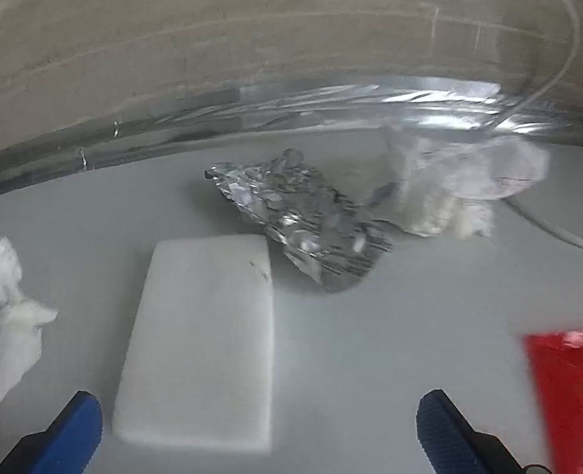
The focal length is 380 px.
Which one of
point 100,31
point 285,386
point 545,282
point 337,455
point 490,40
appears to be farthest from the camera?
point 490,40

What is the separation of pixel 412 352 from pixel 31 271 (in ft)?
0.754

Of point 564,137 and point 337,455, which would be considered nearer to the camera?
point 337,455

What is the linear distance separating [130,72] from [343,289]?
220mm

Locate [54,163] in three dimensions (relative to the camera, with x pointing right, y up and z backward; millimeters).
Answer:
(-201, 70, -281)

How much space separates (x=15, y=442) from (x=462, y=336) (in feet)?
0.727

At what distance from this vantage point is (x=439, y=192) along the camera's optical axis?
0.557 feet

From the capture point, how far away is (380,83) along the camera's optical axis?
0.279 meters

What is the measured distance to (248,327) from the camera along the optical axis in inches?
6.00

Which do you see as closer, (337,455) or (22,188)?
(337,455)

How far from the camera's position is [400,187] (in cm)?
17.9

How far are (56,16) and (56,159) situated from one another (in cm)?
12.7

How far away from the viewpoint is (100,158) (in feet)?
0.929

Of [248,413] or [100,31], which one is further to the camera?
[100,31]

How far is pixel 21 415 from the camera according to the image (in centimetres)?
13.8

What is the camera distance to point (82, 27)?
218 mm

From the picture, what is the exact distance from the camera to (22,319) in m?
0.150

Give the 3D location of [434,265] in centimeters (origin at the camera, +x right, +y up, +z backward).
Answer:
(7.7, -1.4, -19.4)

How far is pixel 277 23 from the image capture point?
0.241 metres

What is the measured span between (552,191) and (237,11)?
0.846 feet

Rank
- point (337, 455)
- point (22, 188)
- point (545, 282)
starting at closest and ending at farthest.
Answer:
point (337, 455) → point (545, 282) → point (22, 188)

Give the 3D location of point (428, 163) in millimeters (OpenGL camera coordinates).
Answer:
(63, 35, -168)

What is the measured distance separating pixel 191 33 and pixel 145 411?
0.241m
